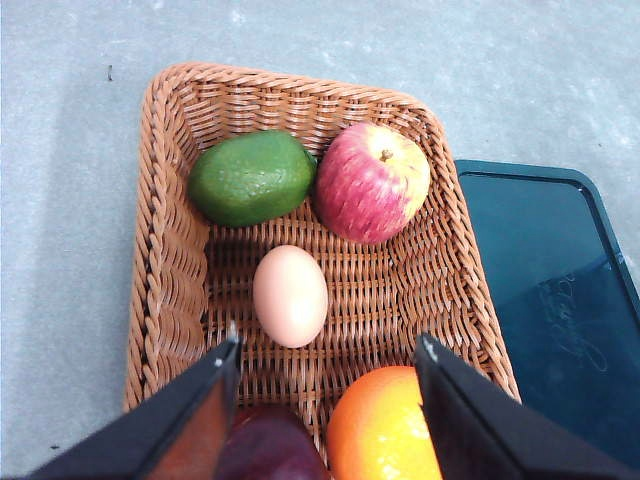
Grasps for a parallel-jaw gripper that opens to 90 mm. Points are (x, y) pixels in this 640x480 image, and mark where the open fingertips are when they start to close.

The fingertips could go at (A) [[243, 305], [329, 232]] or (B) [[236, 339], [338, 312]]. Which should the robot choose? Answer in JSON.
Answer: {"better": "B", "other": "blocked"}

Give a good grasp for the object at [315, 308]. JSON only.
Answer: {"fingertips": [[233, 318], [330, 290]]}

